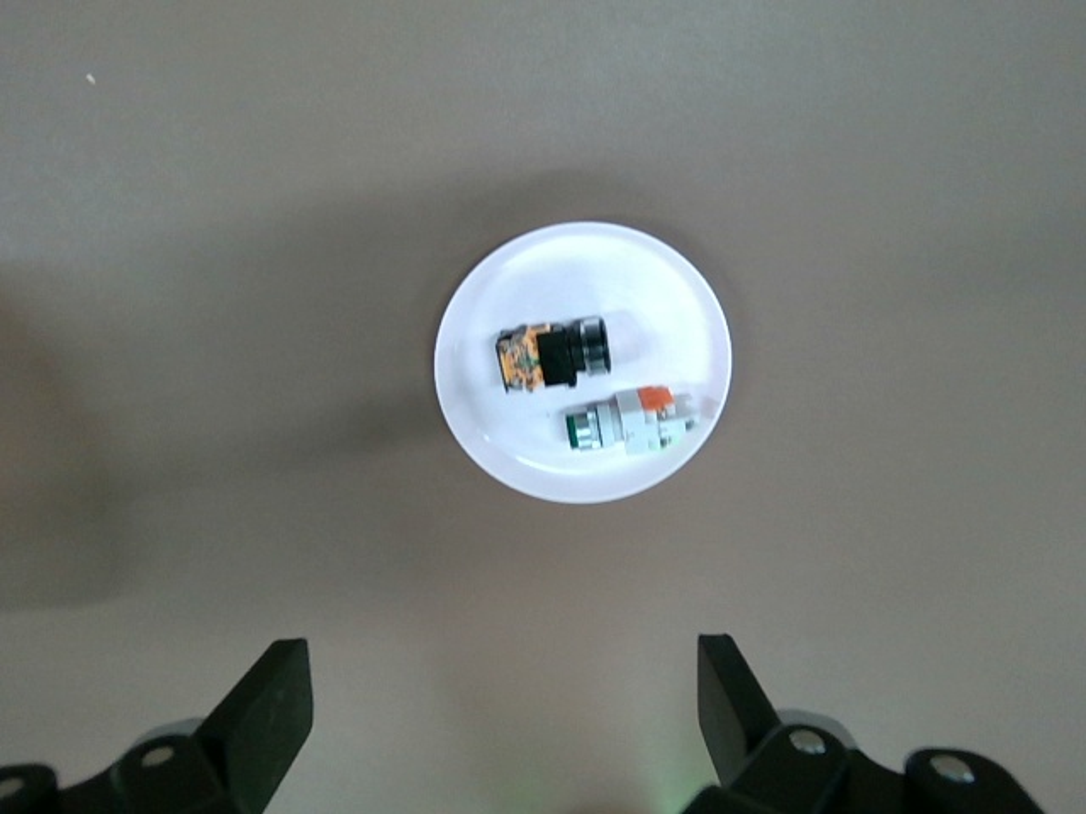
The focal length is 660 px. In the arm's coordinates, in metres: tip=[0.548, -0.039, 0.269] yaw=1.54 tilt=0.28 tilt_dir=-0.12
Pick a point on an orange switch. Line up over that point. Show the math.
Orange switch: pixel (554, 353)
Going straight down, the gripper lands at: (534, 348)
Error right in the picture ≈ 0.011 m
Error up in the picture ≈ -0.003 m
Picture right, in the arm's axes = (cos(yaw), sin(yaw)) = (cos(1.54), sin(1.54)) = (0.031, 1.000)
Picture up, in the arm's axes = (-sin(yaw), cos(yaw)) = (-1.000, 0.031)
Move = error right · picture right + error up · picture up = 0.011 · (0.031, 1.000) + (-0.003) · (-1.000, 0.031) = (0.003, 0.011) m
New position = tip + move = (0.548, -0.039) + (0.003, 0.011) = (0.551, -0.028) m
Length of the move = √(0.003² + 0.011²) = 0.011 m
Lined up already (within 0.02 m)? 0.011 < 0.02, so yes
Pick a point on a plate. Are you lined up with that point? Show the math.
Plate: pixel (662, 307)
Going straight down, the gripper lands at: (534, 348)
Error right in the picture ≈ 0.078 m
Error up in the picture ≈ 0.018 m
Picture right, in the arm's axes = (cos(yaw), sin(yaw)) = (cos(1.54), sin(1.54)) = (0.031, 1.000)
Picture up, in the arm's axes = (-sin(yaw), cos(yaw)) = (-1.000, 0.031)
Move = error right · picture right + error up · picture up = 0.078 · (0.031, 1.000) + 0.018 · (-1.000, 0.031) = (-0.016, 0.079) m
New position = tip + move = (0.548, -0.039) + (-0.016, 0.079) = (0.532, 0.040) m
Length of the move = √((-0.016)² + 0.079²) = 0.081 m
Lined up (within 0.02 m)? 0.081 ≥ 0.02, so no
